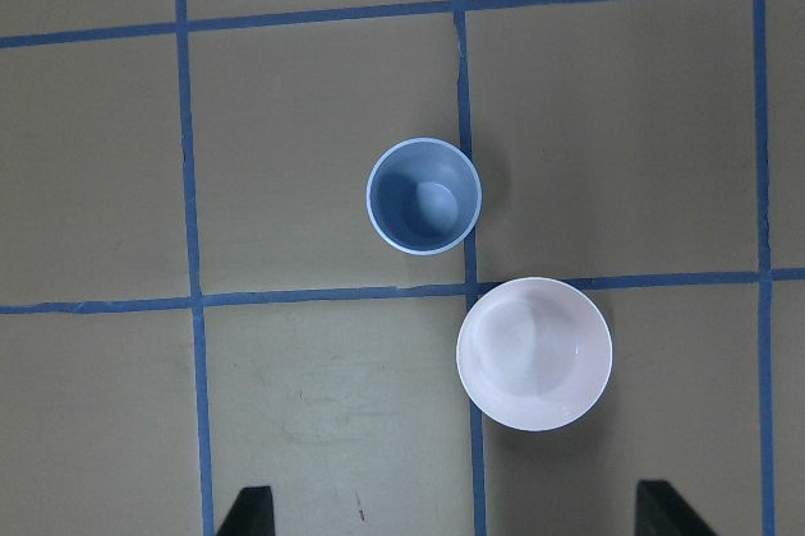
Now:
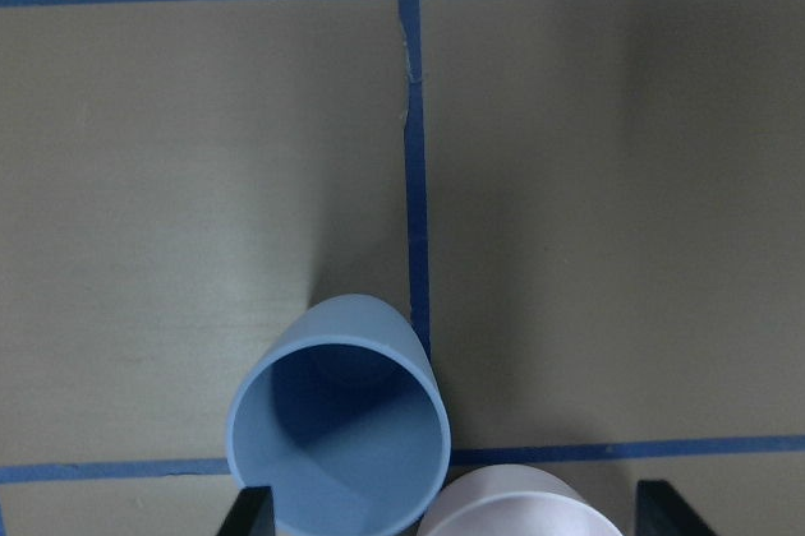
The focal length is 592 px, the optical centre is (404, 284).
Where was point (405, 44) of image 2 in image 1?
[457, 36]
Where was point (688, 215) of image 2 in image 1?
[629, 126]
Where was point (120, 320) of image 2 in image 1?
[290, 198]
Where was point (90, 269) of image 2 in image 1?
[275, 168]
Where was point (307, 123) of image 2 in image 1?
[402, 80]
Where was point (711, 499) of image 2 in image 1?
[668, 319]
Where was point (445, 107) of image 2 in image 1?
[479, 69]
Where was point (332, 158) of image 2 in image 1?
[416, 100]
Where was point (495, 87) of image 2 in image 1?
[507, 57]
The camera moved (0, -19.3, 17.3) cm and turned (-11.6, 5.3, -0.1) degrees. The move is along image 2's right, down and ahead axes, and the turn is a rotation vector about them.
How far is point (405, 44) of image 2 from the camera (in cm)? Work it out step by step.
Same point in image 1: (457, 36)
Lens distortion: small
With the camera's turn undone = (457, 36) rotated by (11.6, -5.3, 0.1) degrees = (405, -119)
Shift in y = -119 - 44 = -163 px
Pixels from centre = -119 - 284 = -403 px
Depth = (focal length * move down - pixels from centre * move ahead) / shift = (592 * (-19.3) - (-403) * 17.3) / (-163) = (-11425.6 - (-6971.9)) / (-163) = -4453.7 / (-163) = 27.3 cm
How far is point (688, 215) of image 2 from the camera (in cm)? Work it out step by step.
Same point in image 1: (629, 126)
Lens distortion: small
With the camera's turn undone = (629, 126) rotated by (11.6, -5.3, 0.1) degrees = (583, -4)
Shift in y = -4 - 215 = -219 px
Pixels from centre = -4 - 284 = -288 px
Depth = (focal length * move down - pixels from centre * move ahead) / shift = (592 * (-19.3) - (-288) * 17.3) / (-219) = (-11425.6 - (-4982.4)) / (-219) = -6443.2 / (-219) = 29.4 cm
